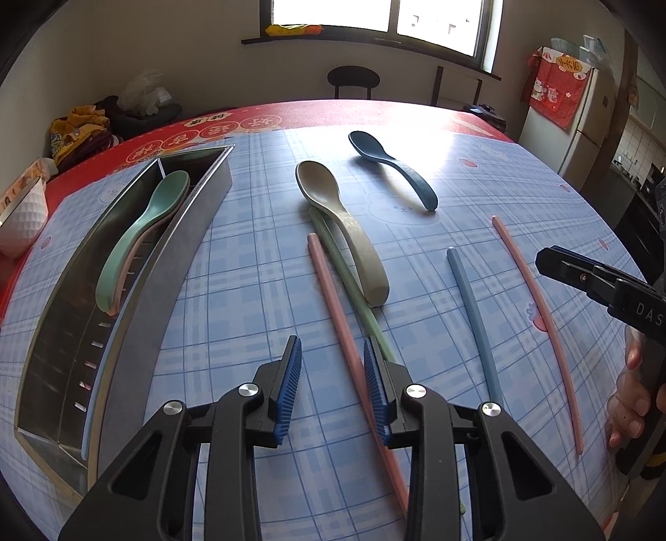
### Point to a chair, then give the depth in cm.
(354,81), 94.2 centimetres

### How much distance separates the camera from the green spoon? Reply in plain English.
15.8 centimetres or so.

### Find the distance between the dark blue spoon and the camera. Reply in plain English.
It's about 21.9 centimetres away.

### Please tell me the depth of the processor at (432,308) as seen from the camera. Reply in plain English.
I can't spot any processor.

